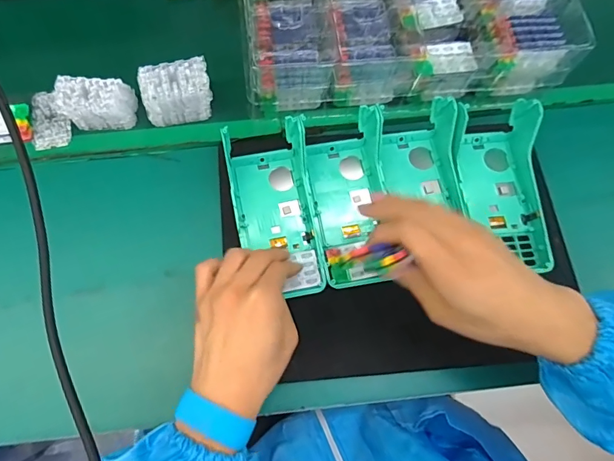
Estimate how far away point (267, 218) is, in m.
0.387
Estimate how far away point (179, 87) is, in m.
0.410
